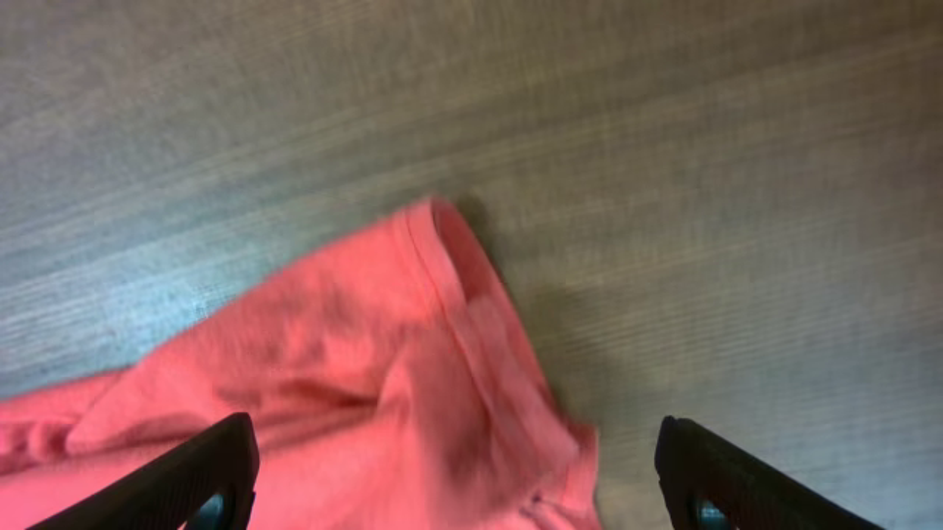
With respect to the fingers, the red cloth at [372, 358] is located on the left.
Ignoring sideways offset, the red cloth at [372, 358] is ahead of the fingertips along the gripper's axis by 65 millimeters.
